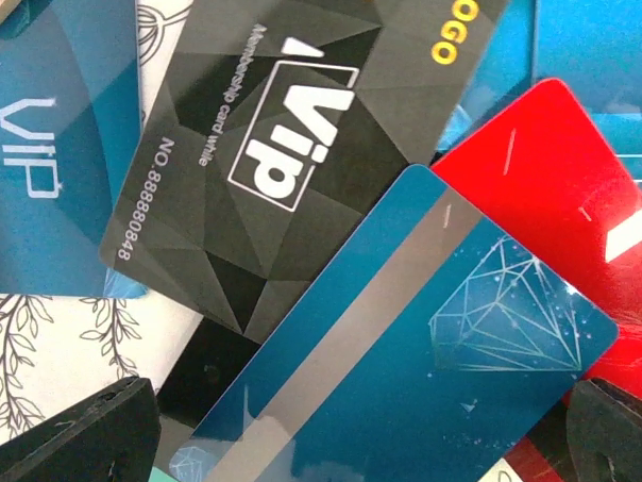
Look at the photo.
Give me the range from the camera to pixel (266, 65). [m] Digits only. 0.090
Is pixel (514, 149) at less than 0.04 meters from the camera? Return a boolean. false
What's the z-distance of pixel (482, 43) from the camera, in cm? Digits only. 8.2
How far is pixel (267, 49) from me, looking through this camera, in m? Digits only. 0.089
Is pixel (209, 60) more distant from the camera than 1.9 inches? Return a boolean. true
